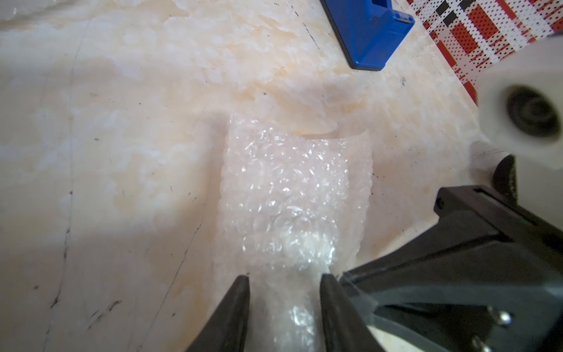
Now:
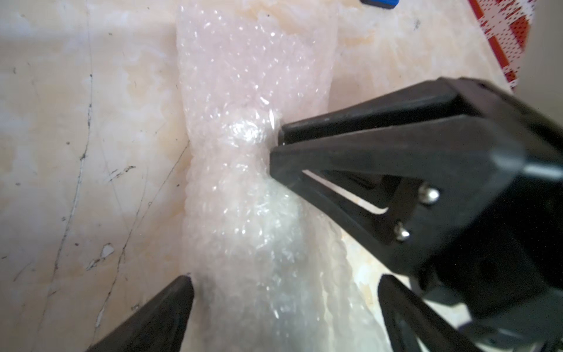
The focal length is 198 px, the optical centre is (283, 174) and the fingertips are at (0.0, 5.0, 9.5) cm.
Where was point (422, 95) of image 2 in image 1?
[465, 234]
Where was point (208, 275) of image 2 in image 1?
out of view
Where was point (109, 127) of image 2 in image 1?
[91, 254]
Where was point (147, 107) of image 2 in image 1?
[136, 220]
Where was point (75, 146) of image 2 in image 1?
[45, 289]
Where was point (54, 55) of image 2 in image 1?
[27, 175]
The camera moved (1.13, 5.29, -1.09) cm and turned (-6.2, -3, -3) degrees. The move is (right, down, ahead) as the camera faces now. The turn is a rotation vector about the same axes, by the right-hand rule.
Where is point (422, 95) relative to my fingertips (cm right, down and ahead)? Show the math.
Match in image 1: (465, 234)
Lens distortion: small
With the camera's turn undone = (465, 234) rotated by (6.2, 3, 3) degrees = (476, 223)
Parallax in y = 223 - 95 = 128 px
Pixels from centre = 223 - 174 = 49 px
Depth = (focal length * move down - pixels from centre * move ahead) / parallax = (198 * 5.29 - 49 * (-1.09)) / 128 = (1047.42 - (-53.41)) / 128 = 1100.83 / 128 = 8.6 cm
Right of the camera ~ 6.0 cm
Down from the camera ~ -3.2 cm
From the fingertips = (right, down, depth) - fingertips = (6.0, -3.2, 8.6) - (0.0, 5.0, 9.5) = (6.0, -8.2, -0.9) cm
Would closing now pinch that exact spot? no
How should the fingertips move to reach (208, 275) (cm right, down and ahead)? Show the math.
Match in image 1: out of view, so can't triangulate
Depth by eye ~ 9.6 cm
Right of the camera ~ -3.7 cm
Down from the camera ~ 4.6 cm
From the fingertips = (right, down, depth) - fingertips = (-3.7, 4.6, 9.6) - (0.0, 5.0, 9.5) = (-3.7, -0.4, 0.1) cm
Would closing now pinch that exact spot? maybe
